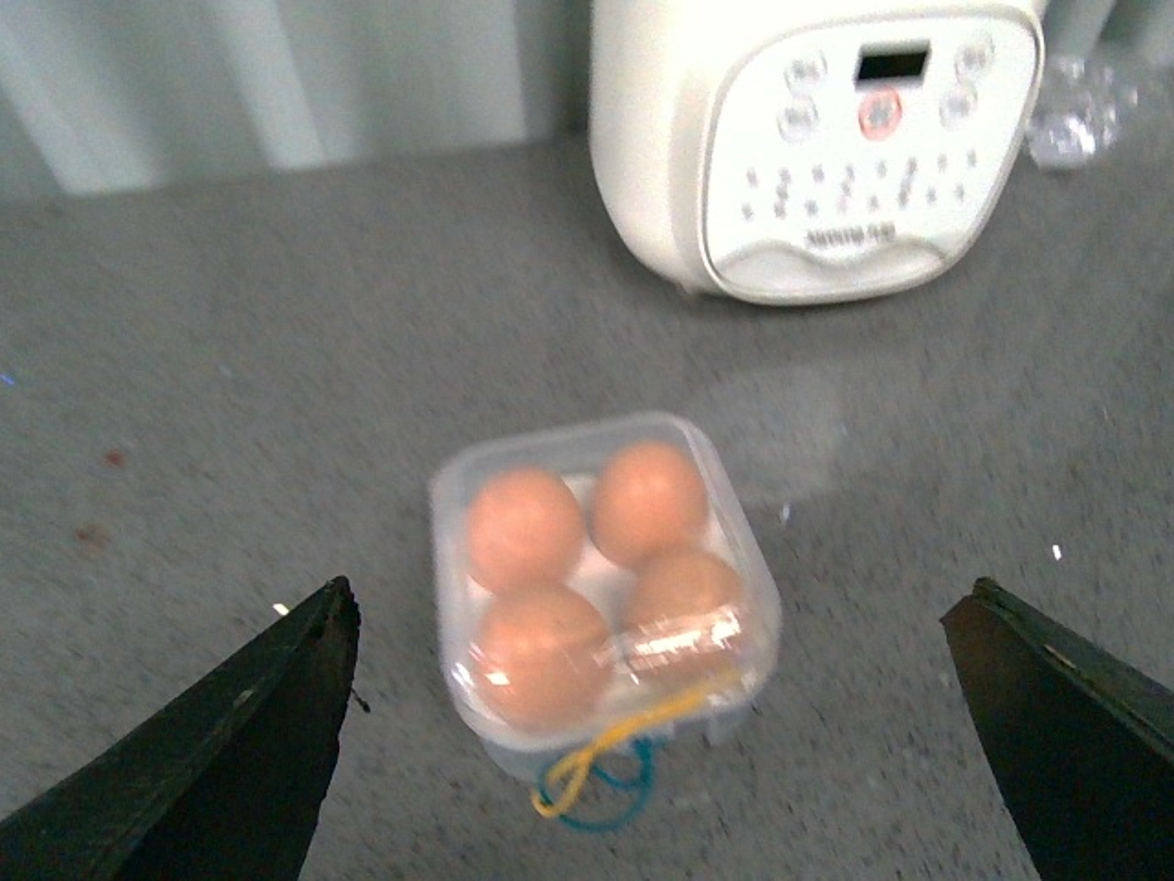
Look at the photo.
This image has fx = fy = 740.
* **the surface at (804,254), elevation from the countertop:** 4.9 centimetres
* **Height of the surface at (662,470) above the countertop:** 6.2 centimetres
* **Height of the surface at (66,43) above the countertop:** 9.4 centimetres
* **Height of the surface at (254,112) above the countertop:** 4.2 centimetres
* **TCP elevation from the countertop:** 15.1 centimetres
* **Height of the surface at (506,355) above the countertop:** 0.0 centimetres
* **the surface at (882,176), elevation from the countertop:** 8.5 centimetres
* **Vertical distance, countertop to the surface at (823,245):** 5.2 centimetres
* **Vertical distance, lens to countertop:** 23.8 centimetres
